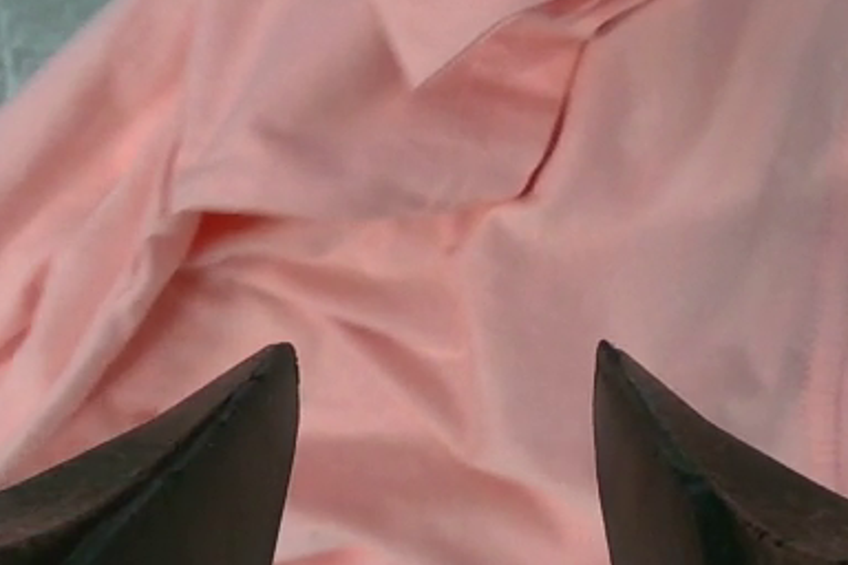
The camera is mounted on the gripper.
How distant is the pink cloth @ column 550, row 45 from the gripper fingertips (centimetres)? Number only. 10
